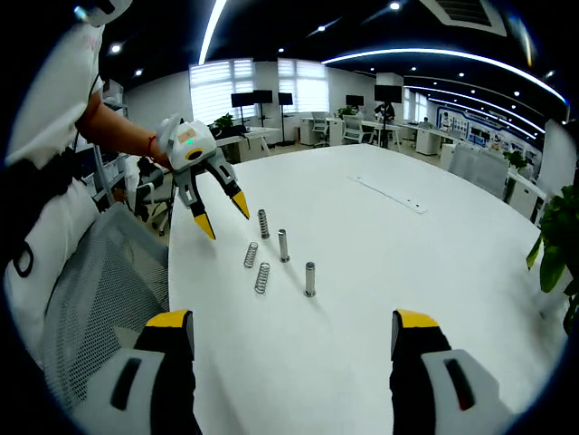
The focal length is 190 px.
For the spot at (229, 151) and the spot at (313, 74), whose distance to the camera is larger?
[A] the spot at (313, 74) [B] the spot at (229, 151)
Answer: [A] the spot at (313, 74)
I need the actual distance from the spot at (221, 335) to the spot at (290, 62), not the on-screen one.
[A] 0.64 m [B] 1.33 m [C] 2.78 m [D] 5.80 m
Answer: [D] 5.80 m
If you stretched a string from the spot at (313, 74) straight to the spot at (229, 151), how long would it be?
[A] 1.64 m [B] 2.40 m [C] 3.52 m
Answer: [C] 3.52 m
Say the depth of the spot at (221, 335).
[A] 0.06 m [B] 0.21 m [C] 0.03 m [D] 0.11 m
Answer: [B] 0.21 m
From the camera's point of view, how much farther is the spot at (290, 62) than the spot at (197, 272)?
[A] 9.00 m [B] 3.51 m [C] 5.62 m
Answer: [B] 3.51 m
